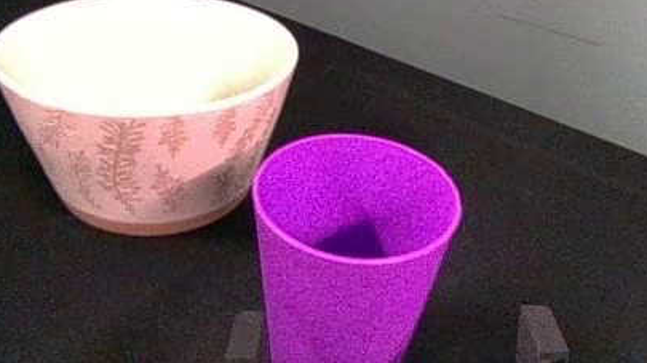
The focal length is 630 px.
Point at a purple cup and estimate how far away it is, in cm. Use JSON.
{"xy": [358, 213], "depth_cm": 23.5}
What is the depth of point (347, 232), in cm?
23.8
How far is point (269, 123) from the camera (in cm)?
28.7
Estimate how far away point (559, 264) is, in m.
0.30
